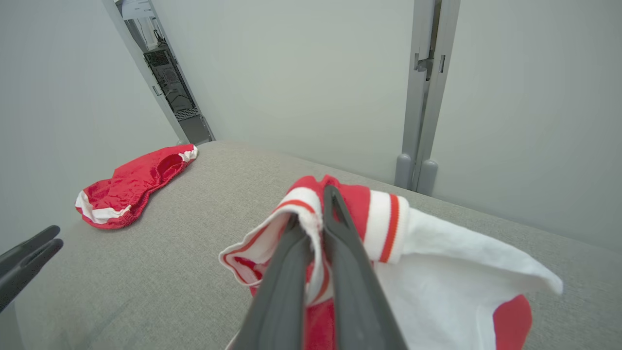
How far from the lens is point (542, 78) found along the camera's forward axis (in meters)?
0.407

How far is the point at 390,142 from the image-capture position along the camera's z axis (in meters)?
0.666

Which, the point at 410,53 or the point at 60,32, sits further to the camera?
the point at 60,32

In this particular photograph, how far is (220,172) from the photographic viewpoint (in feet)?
1.628

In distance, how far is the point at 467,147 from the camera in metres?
0.552

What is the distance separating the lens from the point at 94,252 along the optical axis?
374 millimetres

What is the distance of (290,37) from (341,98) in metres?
0.218

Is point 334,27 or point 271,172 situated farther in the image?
point 334,27

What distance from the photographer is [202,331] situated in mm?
260

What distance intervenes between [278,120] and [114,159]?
0.585 meters

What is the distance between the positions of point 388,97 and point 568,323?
51.0 cm

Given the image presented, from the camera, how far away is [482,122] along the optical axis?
1.652 feet

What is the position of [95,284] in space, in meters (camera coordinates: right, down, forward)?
(-0.308, 0.156, 0.328)

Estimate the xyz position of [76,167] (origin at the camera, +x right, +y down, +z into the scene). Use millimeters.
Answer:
(-742, -23, 729)

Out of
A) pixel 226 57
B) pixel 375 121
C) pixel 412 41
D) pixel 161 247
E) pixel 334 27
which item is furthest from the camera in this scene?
pixel 226 57

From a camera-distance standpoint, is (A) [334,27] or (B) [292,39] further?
(B) [292,39]

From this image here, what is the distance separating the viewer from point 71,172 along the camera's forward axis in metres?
0.723

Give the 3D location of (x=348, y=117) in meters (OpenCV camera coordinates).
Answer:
(0.110, -0.167, 0.697)

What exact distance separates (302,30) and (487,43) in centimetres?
42.3

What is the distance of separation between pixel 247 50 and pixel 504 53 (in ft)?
2.242

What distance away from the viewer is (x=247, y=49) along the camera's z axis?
0.767 m

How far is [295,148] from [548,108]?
2.269 ft

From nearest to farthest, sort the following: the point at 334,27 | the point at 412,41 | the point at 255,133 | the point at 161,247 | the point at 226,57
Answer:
the point at 161,247
the point at 412,41
the point at 334,27
the point at 226,57
the point at 255,133
